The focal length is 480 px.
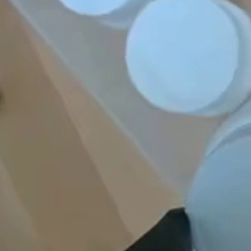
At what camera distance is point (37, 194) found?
0.841 feet

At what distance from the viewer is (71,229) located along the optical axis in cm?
24.9

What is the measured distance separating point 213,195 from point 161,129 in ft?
0.435

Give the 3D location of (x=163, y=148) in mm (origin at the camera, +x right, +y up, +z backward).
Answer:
(18, -11, -225)

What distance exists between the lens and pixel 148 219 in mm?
231

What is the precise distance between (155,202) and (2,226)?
90 millimetres

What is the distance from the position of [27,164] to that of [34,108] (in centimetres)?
2.9

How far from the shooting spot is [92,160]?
242 mm

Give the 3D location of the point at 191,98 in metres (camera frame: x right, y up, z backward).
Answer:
(0.020, 0.008, -0.141)

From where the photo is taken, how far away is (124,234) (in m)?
0.237

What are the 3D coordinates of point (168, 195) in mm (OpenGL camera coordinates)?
(21, -33, -226)

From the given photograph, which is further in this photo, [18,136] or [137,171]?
[18,136]

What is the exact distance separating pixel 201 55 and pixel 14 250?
17.3 cm

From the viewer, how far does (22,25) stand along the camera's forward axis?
0.830ft

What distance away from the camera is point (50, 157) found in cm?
25.1

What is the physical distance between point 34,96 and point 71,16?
4.4 cm

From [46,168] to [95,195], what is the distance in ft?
0.098

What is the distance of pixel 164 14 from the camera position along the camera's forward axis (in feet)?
0.466

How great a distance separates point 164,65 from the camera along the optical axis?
0.144 m
